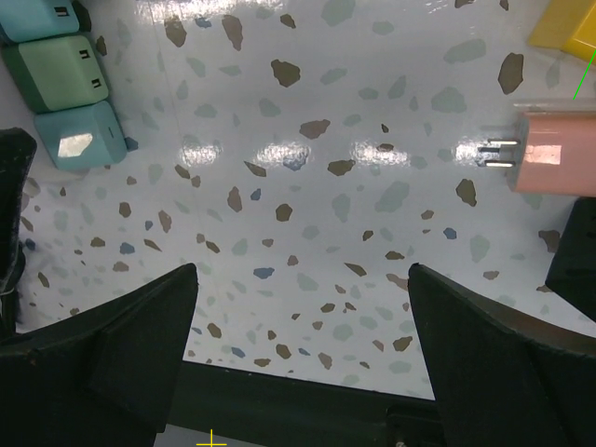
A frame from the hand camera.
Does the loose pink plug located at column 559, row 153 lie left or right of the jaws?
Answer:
Right.
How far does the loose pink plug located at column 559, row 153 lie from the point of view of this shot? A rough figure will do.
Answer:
18 cm.
